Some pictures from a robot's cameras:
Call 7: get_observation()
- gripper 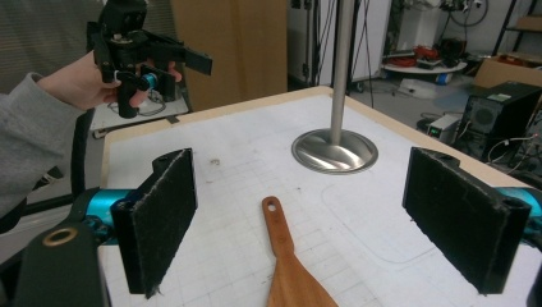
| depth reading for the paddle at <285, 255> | 29.7 cm |
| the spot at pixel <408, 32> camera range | 272.5 cm |
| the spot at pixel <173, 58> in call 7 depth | 36.8 cm |
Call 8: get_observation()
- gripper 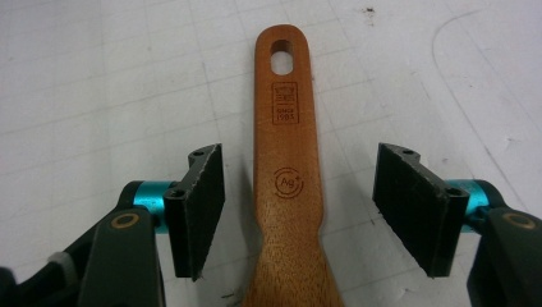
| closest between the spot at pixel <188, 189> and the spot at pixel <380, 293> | the spot at pixel <188, 189> |
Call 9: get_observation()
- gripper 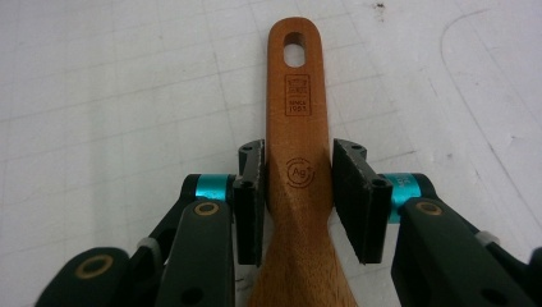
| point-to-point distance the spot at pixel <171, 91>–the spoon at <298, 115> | 6.0 cm |
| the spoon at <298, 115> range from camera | 11.0 cm |
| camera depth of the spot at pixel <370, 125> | 12.0 cm |
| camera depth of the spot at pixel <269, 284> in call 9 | 7.8 cm |
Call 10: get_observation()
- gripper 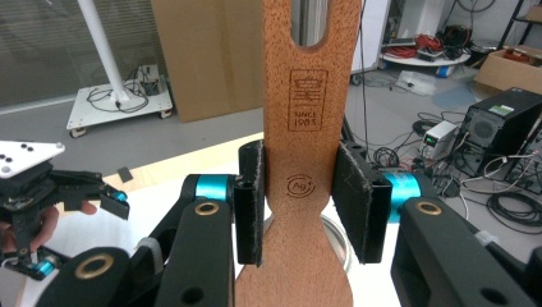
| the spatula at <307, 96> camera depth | 8.5 cm |
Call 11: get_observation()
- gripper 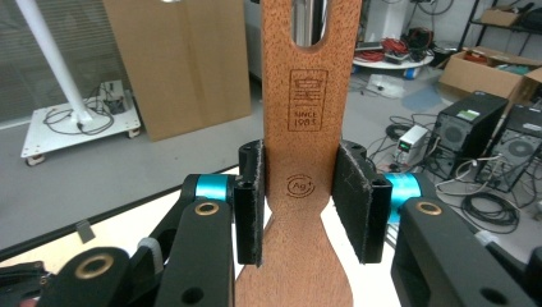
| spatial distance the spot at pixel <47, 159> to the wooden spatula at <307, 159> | 212.3 cm |
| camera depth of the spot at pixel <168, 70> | 162.6 cm |
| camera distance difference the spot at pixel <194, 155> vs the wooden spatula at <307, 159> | 159.8 cm |
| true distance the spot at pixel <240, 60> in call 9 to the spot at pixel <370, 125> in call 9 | 6.7 cm |
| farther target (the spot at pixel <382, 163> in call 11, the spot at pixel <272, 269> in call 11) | the spot at pixel <382, 163> in call 11 |
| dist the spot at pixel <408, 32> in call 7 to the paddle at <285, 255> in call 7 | 306.2 cm |
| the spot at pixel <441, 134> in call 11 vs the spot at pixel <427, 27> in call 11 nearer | the spot at pixel <441, 134> in call 11 |
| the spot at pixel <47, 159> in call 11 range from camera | 170.0 cm |
